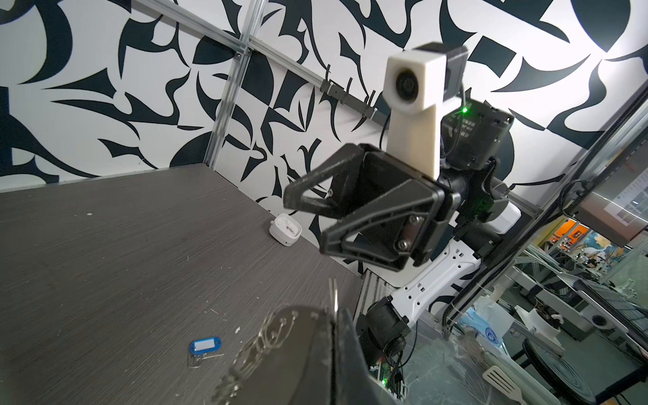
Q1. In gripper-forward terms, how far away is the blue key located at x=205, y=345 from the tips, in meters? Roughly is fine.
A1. 0.17

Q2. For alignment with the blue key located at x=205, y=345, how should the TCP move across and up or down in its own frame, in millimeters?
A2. left 212, down 297

